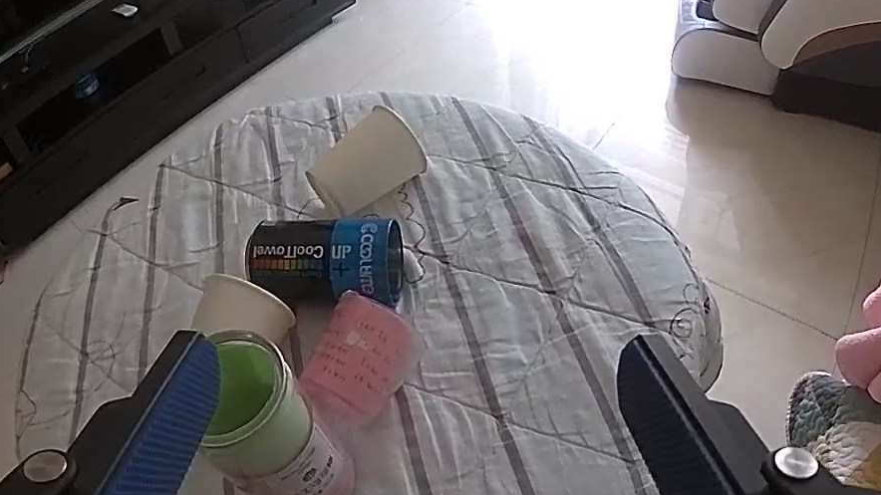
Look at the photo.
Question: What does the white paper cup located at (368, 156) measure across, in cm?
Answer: 6.2

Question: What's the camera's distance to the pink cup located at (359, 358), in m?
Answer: 0.370

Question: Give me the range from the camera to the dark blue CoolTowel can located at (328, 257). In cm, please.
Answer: 43.2

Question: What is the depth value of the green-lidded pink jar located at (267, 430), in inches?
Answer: 10.4

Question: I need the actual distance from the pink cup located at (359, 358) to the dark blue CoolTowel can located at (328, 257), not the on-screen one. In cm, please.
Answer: 8.8

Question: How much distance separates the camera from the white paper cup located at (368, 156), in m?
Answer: 0.512

